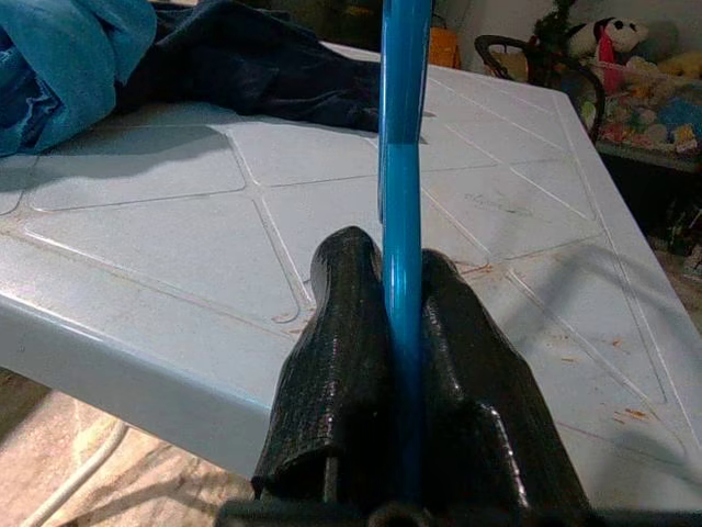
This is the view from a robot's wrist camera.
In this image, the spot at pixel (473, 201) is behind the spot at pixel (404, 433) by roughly 9in.
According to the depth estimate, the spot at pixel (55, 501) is 29in from the camera.
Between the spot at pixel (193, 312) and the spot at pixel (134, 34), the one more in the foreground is the spot at pixel (193, 312).
